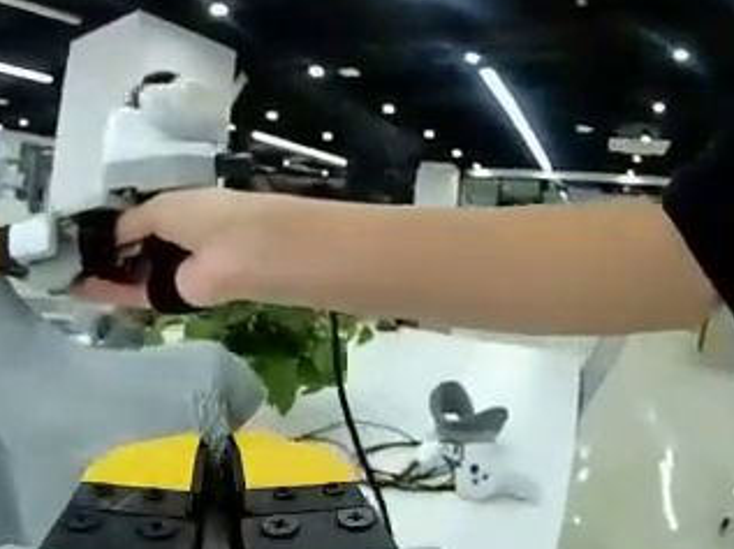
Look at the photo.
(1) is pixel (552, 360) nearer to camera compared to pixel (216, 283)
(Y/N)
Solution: N
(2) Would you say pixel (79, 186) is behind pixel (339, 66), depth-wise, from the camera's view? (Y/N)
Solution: N
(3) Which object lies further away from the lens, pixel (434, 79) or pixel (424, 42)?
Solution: That's pixel (434, 79).
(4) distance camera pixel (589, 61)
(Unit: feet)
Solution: Somewhere near 13.5 ft.
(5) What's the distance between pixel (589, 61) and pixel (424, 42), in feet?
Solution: I'd say 5.5 ft.
